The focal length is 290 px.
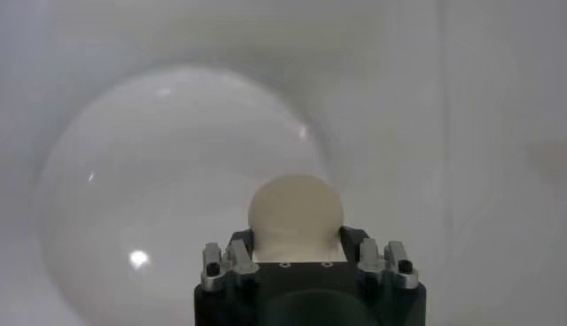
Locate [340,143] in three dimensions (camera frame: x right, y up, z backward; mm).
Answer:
(75, 35, -402)

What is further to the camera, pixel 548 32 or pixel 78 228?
pixel 548 32

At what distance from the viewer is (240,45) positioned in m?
0.356

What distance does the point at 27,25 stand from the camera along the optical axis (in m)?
0.289

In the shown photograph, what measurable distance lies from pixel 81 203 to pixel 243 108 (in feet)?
0.647

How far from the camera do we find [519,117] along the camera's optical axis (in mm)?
500

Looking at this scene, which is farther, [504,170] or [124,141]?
[504,170]

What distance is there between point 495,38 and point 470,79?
9.2cm

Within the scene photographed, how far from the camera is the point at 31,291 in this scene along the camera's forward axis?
292 mm

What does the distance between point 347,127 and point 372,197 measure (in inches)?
4.21

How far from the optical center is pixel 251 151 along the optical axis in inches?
13.99

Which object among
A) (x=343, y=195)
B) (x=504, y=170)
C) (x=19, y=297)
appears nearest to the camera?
(x=19, y=297)

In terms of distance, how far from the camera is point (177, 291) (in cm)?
33.3

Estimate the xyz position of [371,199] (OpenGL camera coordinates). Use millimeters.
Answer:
(123, -45, -420)

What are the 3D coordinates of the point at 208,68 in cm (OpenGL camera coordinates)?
(-9.0, 11.6, -34.0)

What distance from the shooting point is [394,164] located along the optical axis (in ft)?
1.414

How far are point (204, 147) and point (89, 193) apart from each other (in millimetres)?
125

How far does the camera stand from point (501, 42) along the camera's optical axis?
0.487 metres

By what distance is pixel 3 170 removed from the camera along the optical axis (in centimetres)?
28.5

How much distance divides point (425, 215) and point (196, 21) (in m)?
0.420

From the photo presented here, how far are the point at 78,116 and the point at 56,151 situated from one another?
0.040 meters

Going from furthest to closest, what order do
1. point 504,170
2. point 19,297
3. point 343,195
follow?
point 504,170, point 343,195, point 19,297
